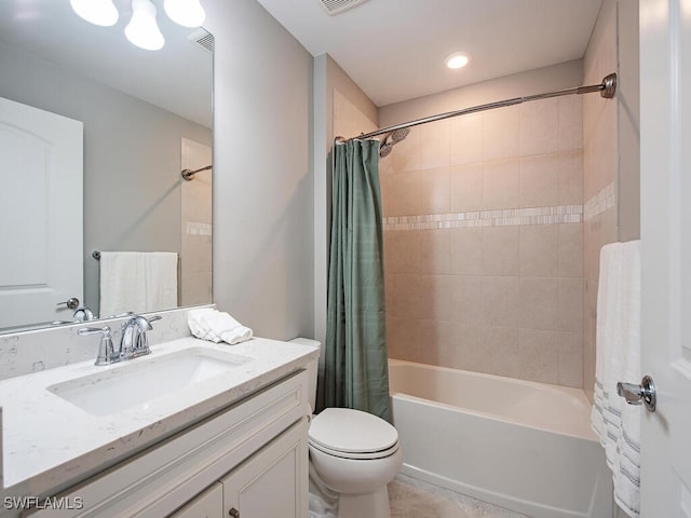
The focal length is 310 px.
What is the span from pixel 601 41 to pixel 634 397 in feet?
5.72

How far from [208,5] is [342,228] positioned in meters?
1.19

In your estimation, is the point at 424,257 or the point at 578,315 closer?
the point at 578,315

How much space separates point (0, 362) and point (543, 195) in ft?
8.53

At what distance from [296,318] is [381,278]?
1.83ft

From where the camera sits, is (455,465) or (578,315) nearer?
(455,465)

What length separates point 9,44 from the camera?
81 cm

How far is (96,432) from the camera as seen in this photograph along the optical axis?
53 cm

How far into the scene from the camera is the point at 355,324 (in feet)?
5.76

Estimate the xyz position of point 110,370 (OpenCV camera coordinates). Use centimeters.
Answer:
(-65, 31, 85)

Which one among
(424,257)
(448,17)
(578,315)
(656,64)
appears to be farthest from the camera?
(424,257)

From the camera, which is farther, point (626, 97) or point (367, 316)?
point (367, 316)

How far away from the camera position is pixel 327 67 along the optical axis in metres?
1.93

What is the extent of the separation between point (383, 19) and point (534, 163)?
4.28 ft

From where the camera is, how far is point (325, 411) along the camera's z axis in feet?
5.18

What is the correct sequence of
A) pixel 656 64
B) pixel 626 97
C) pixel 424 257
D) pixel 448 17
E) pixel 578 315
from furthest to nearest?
1. pixel 424 257
2. pixel 578 315
3. pixel 448 17
4. pixel 626 97
5. pixel 656 64

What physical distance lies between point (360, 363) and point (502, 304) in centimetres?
112

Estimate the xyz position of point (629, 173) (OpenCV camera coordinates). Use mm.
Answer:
(1095, -330, 1180)

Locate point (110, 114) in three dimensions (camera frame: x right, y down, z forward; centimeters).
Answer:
(-77, -48, 101)

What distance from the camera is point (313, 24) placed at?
1.67 metres

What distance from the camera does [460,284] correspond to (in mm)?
2275

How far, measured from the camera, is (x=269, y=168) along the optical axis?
1607 millimetres

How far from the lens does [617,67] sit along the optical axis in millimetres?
1311
